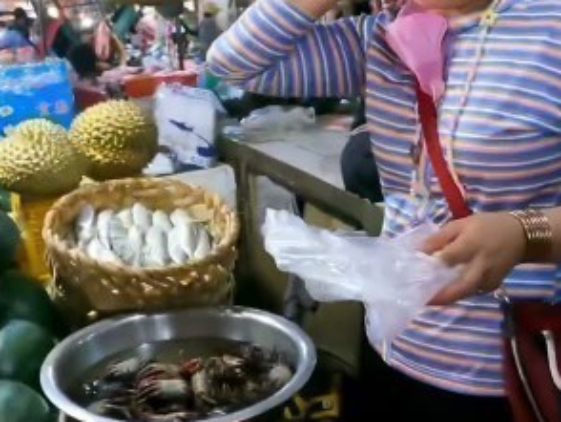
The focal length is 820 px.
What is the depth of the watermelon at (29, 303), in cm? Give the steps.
Edge pixels: (4, 274), (65, 333)
Actual span ≈ 28.0 cm
Span in the image = √((65 − 4)² + (333 − 274)²) = 85 px
Distance from the camera = focal length × actual span ÷ span in the image = 820 × 28.0 ÷ 85 = 270.1 cm
